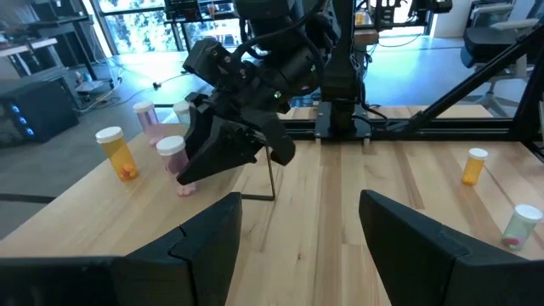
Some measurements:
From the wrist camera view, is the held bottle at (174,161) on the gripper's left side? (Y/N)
Y

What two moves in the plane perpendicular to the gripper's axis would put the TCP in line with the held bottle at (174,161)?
118mm to the left, 51mm down

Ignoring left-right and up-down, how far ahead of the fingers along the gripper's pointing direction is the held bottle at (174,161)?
177mm

